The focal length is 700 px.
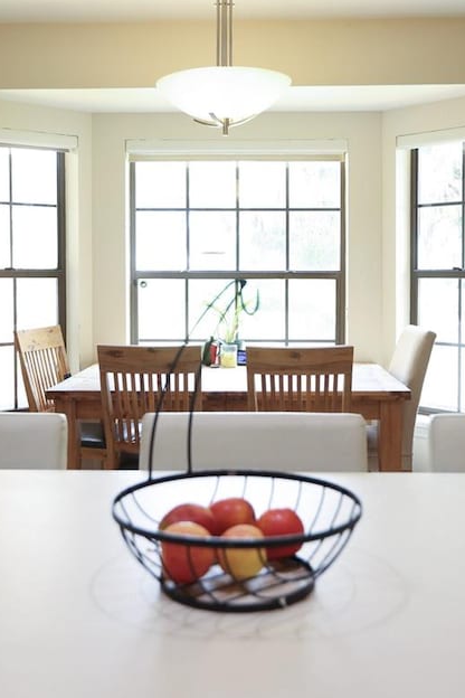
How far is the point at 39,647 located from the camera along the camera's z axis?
826 mm

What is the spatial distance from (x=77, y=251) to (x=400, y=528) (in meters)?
2.99

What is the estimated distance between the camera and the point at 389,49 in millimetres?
3064

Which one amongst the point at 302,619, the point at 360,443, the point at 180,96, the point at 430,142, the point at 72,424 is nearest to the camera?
the point at 302,619

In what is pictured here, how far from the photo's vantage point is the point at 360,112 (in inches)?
147

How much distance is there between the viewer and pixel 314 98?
3.41 metres

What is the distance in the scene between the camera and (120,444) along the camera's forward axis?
2.70 m

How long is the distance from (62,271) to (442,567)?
322 centimetres

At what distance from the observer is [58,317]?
3926 mm

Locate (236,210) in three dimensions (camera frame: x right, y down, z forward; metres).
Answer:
(0.02, -0.79, 3.93)

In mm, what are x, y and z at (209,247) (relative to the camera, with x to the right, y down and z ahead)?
(-132, -585, 3964)

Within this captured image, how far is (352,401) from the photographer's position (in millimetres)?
2736

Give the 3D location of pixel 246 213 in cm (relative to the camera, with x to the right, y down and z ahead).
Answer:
(8, -78, 393)

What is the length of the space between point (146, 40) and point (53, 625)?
2.84 m

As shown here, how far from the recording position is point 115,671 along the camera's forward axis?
77 centimetres

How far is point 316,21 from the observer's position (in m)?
3.06

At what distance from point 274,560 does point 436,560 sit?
253mm

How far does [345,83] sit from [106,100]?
121 cm

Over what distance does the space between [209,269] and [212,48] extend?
1281mm

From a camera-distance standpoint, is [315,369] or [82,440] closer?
[315,369]

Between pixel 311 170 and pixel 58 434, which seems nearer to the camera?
pixel 58 434

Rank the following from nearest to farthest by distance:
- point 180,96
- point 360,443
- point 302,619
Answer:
point 302,619 < point 360,443 < point 180,96

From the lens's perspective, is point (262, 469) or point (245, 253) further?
point (245, 253)
